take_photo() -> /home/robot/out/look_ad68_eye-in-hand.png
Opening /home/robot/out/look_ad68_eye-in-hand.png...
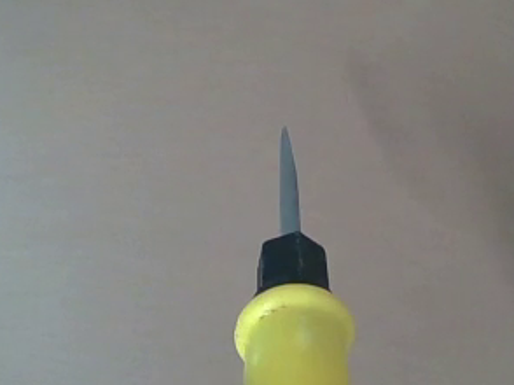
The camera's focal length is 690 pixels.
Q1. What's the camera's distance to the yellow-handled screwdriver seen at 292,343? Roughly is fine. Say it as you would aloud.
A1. One hundred millimetres

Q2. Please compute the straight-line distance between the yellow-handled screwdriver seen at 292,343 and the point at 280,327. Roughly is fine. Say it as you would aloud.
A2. Four millimetres

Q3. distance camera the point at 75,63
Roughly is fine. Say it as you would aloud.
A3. Two hundred thirteen millimetres

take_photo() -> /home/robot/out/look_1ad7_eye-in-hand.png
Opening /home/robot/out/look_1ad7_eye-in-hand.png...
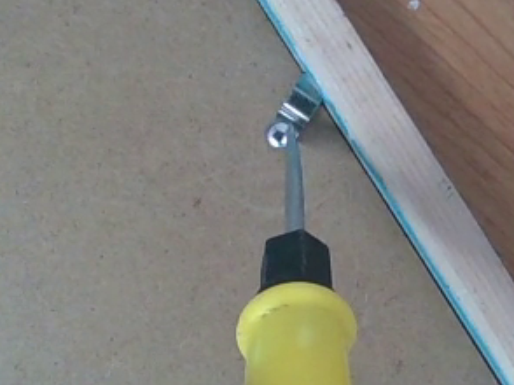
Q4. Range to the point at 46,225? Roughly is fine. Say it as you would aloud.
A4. One hundred eighty-one millimetres

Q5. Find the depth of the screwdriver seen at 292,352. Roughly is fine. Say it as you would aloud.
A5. Ninety-seven millimetres

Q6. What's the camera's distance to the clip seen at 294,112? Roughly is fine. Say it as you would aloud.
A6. One hundred seventy-six millimetres

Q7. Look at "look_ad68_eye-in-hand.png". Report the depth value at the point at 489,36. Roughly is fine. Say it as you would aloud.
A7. Two hundred millimetres

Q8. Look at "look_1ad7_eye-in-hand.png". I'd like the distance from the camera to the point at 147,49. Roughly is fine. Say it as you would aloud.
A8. One hundred seventy-nine millimetres

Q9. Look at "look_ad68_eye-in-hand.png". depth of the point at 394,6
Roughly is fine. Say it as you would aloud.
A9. Two hundred two millimetres

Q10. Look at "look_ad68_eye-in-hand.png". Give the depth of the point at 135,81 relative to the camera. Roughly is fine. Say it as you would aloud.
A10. Two hundred twelve millimetres

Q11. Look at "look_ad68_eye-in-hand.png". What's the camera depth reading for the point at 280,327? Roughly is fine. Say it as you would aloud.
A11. One hundred three millimetres

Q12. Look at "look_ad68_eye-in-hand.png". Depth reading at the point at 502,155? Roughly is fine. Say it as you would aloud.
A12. Two hundred three millimetres

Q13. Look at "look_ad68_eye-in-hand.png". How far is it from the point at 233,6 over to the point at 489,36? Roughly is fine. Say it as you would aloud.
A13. Seventy-seven millimetres

